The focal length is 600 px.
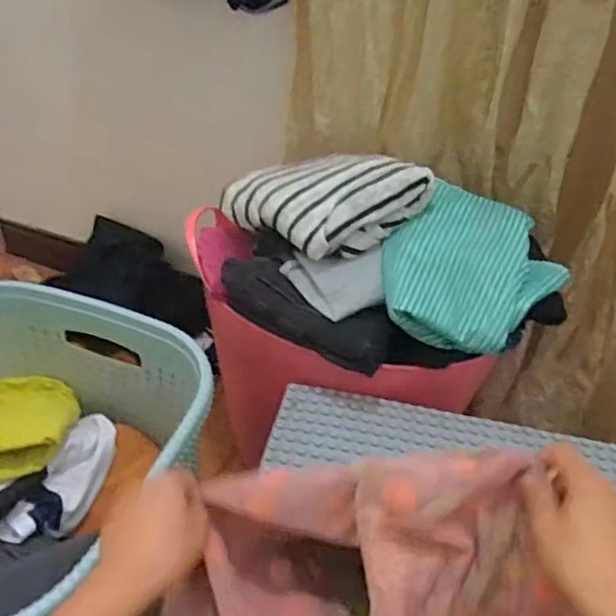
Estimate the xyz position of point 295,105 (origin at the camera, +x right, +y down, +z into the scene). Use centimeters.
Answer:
(-1.9, -31.2, 92.4)

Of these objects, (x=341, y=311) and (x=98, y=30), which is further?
(x=98, y=30)

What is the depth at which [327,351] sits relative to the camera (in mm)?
718

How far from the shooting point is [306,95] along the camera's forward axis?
2.986 ft

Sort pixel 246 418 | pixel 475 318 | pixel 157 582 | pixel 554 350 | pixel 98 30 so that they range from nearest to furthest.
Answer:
pixel 157 582 → pixel 475 318 → pixel 554 350 → pixel 246 418 → pixel 98 30

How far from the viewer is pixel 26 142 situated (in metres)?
1.243

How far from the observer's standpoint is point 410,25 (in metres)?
0.829

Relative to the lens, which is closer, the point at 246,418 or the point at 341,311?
the point at 341,311

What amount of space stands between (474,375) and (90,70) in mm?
941

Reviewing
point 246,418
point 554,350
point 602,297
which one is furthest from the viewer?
point 246,418

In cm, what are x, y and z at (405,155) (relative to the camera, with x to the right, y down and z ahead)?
(15.3, -23.8, 93.6)

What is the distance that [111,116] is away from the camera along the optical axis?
124.8 cm

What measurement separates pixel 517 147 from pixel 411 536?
1.839 ft

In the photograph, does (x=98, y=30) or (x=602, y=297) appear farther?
(x=98, y=30)

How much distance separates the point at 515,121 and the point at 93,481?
71.5cm

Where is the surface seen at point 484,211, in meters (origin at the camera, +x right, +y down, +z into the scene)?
(0.222, -0.122, 0.753)

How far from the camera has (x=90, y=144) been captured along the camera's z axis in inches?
49.46

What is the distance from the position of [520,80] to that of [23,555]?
84.7cm

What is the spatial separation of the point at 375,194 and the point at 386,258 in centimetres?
7.7

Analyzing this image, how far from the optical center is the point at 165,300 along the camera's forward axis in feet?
4.297

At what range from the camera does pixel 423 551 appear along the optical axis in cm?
44.7

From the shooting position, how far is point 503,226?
2.451 feet

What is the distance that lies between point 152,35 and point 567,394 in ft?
3.359
